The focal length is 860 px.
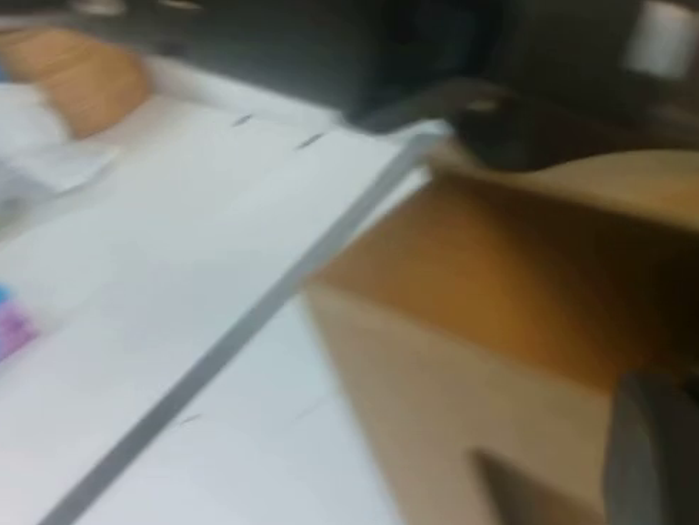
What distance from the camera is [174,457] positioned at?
24.10 inches

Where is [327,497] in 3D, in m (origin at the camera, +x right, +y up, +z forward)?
(-0.014, -0.147, 0.536)

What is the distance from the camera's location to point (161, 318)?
0.774 meters

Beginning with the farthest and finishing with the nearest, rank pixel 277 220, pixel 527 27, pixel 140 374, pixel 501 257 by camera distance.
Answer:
pixel 277 220, pixel 140 374, pixel 501 257, pixel 527 27

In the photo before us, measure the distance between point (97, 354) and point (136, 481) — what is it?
18.6 cm

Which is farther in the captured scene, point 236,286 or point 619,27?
point 236,286

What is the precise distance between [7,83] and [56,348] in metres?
0.563

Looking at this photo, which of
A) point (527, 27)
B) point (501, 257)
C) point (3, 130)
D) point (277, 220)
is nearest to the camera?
point (527, 27)

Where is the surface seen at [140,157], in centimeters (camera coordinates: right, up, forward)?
(-27.3, 13.7, 112.6)

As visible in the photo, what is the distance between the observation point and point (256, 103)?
1.123 metres

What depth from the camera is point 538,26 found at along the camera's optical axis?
0.512 ft

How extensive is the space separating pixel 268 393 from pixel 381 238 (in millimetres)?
424

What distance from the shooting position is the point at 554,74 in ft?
0.529

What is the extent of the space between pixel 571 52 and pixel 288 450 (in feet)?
1.514

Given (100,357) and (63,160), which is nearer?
(100,357)

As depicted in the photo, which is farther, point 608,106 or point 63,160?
point 63,160

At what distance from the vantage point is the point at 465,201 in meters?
0.248

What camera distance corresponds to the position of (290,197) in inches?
35.43

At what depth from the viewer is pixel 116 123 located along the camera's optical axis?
1.270 m

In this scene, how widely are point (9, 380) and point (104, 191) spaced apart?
0.360 meters

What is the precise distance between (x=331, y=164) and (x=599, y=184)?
74.1 cm

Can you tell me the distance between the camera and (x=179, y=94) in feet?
4.191

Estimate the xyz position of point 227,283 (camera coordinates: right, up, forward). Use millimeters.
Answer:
(-113, -19, 791)
